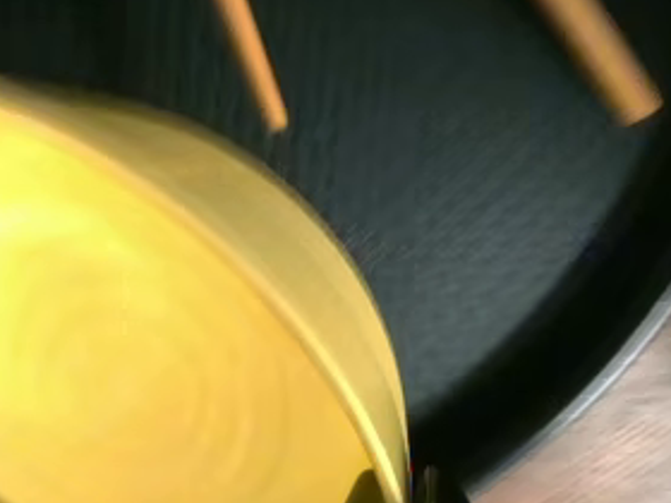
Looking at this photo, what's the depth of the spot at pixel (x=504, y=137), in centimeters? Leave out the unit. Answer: 20.3
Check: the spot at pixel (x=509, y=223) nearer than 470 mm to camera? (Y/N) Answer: Y.
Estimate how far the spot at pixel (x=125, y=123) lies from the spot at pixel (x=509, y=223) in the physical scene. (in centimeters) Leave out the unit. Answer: 10.0
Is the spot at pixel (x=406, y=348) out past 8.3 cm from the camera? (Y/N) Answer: Y.
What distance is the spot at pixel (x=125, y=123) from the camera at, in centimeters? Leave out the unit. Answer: 17.3
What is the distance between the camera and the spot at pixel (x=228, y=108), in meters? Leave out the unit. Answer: 0.187
